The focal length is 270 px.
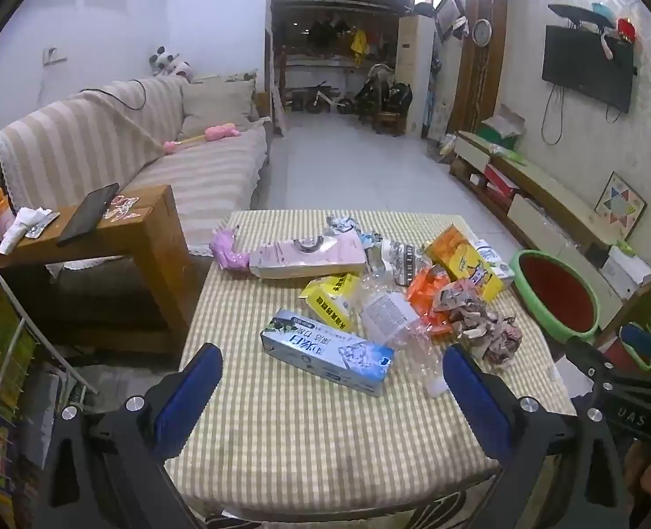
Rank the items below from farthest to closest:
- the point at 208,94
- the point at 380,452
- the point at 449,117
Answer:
the point at 449,117 → the point at 208,94 → the point at 380,452

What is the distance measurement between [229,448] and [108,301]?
0.524 metres

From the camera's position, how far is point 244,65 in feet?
5.312

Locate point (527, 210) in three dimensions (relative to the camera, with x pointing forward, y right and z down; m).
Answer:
(1.245, 1.162, -0.324)

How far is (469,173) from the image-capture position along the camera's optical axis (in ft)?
6.057

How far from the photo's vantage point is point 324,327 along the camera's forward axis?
0.321 meters

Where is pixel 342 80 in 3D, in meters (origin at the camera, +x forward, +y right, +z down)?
(3.971, 0.268, -3.201)

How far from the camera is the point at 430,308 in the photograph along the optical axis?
1.145 ft

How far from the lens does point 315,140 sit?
2667mm

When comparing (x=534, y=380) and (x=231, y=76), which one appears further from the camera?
(x=231, y=76)

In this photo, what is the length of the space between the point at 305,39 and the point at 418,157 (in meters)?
3.092

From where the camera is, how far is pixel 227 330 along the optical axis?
34.8cm

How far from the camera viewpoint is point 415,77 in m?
2.529

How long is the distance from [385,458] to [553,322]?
1.153ft

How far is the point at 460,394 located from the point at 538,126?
7.275ft

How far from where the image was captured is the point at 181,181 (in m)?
0.876

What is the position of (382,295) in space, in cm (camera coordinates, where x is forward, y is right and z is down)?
(33.1, 7.0, 3.8)

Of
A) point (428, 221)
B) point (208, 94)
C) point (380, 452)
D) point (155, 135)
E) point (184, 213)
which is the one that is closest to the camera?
point (380, 452)

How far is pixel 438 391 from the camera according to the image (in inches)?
11.18

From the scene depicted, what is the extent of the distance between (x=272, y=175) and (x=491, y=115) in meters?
1.981

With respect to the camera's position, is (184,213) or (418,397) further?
(184,213)

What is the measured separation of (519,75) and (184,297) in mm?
2528

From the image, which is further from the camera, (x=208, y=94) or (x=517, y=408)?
(x=208, y=94)
